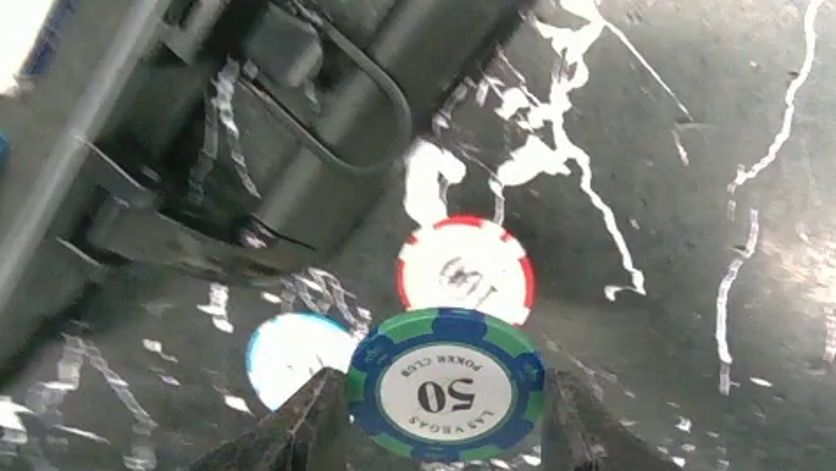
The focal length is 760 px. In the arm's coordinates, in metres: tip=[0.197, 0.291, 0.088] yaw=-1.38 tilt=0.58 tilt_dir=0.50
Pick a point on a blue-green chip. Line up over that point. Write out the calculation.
Blue-green chip: at (445, 382)
Where the gripper would land: (446, 387)
Gap right in the image ≈ 0.002 m
Gap up in the image ≈ 0.004 m
Image right, in the arm's axes = (cos(yaw), sin(yaw)) = (cos(-1.38), sin(-1.38)) = (0.190, -0.982)
Image up, in the arm's axes = (-sin(yaw), cos(yaw)) = (0.982, 0.190)
Move = gap right × image right + gap up × image up = 0.002 × (0.190, -0.982) + 0.004 × (0.982, 0.190) = (0.004, -0.001) m
Goal = tip + move = (0.197, 0.291) + (0.004, -0.001) = (0.201, 0.290) m
Distance to move = √(0.004² + (-0.001)²) = 0.004 m
Lined up before moving (within 0.02 m)? 0.004 < 0.02, so yes
